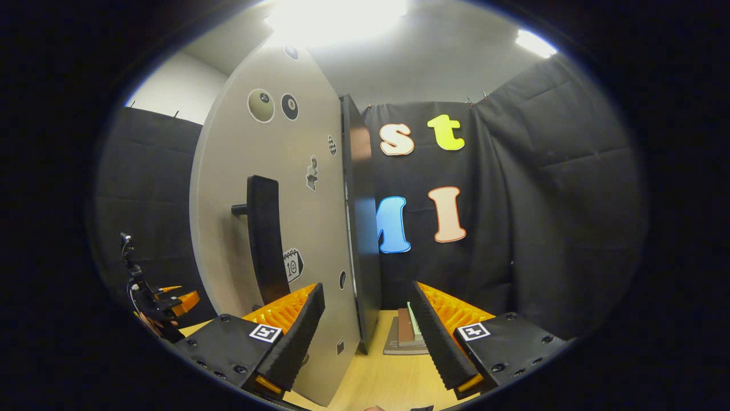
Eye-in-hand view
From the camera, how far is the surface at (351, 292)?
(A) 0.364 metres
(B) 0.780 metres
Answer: (A) 0.364 metres
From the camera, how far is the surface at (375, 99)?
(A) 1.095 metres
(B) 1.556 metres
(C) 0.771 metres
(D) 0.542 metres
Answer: (A) 1.095 metres
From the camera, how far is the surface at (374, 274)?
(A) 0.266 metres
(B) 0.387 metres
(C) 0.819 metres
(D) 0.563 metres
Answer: (D) 0.563 metres
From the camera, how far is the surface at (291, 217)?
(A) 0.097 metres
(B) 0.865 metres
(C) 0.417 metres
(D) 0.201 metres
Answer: (D) 0.201 metres
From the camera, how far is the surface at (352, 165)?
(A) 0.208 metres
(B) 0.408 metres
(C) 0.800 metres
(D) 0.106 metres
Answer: (B) 0.408 metres
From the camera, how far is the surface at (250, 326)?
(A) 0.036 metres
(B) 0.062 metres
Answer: (B) 0.062 metres
